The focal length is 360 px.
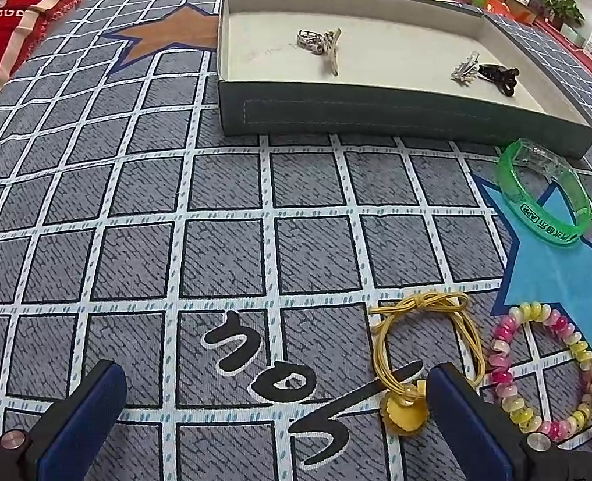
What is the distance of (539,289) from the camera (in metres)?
0.15

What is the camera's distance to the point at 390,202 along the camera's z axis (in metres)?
0.17

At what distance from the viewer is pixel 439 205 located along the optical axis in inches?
6.94

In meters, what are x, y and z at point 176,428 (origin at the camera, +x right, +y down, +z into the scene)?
(-0.041, 0.065, 0.107)

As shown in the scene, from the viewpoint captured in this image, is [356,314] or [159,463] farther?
[356,314]

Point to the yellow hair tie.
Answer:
(425, 357)

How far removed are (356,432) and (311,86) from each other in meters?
0.15

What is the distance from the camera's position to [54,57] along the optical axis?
251 millimetres

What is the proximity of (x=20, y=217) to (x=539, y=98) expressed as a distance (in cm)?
41.8

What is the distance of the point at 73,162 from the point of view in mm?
173

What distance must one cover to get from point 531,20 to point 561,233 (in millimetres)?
2406

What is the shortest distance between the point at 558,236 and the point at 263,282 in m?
0.17

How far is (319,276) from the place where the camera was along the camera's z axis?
14.7 cm

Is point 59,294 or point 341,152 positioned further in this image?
point 341,152

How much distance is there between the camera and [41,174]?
0.553ft

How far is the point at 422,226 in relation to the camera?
0.17 metres

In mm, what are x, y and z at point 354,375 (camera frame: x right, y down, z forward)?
(22, 50, 125)

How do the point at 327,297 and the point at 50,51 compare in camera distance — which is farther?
the point at 50,51
